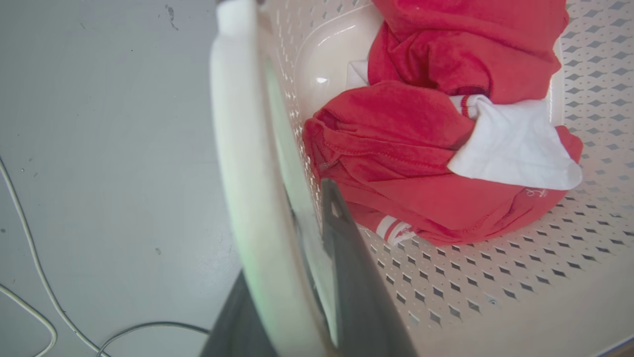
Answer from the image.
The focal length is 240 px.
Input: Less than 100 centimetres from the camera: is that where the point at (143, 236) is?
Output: yes
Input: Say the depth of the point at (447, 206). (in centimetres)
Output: 20.0
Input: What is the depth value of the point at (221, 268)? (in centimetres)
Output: 46.8
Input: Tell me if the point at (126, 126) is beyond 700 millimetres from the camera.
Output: no
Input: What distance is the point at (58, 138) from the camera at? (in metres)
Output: 0.413
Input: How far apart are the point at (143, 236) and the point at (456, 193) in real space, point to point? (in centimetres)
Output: 51.8
